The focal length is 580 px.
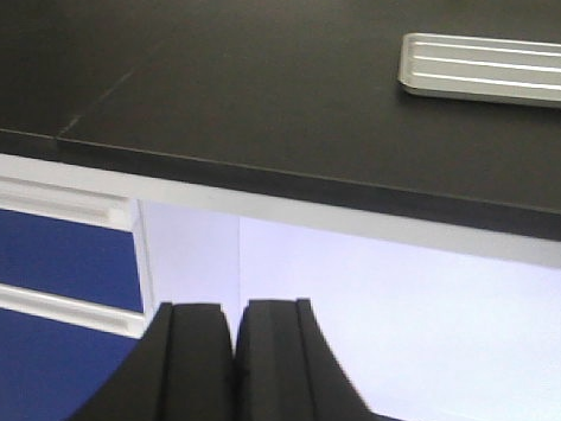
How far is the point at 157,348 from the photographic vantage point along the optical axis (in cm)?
10.0

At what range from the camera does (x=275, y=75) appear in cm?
58.2

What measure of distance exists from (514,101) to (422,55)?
0.126 meters

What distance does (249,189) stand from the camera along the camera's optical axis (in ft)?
1.500

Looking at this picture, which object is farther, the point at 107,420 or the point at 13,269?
the point at 13,269

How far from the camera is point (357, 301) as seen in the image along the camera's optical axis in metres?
1.096

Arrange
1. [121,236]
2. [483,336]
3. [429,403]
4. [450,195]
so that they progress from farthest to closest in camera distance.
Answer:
[429,403] → [483,336] → [121,236] → [450,195]

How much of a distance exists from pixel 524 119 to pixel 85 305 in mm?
468

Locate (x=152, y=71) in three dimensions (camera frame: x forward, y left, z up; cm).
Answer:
(58.4, 13.0, 14.2)

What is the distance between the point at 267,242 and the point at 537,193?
0.578 metres

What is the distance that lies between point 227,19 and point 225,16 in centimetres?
1.2

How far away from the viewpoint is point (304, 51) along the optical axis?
634mm

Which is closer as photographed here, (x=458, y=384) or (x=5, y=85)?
(x=5, y=85)

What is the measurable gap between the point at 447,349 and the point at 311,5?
2.224ft

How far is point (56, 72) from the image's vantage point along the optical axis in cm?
57.8

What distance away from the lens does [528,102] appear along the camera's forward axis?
52.8cm

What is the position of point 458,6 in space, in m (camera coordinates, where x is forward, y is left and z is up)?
(0.758, -0.225, 0.260)

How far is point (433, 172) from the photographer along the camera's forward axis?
439 millimetres

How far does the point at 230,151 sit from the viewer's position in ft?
1.513

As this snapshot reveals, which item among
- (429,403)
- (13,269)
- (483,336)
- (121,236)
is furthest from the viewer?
(429,403)

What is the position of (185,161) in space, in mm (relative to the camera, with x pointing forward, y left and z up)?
(454, 75, 38)

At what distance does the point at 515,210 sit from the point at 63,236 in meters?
0.408

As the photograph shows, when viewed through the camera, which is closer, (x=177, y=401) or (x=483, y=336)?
(x=177, y=401)
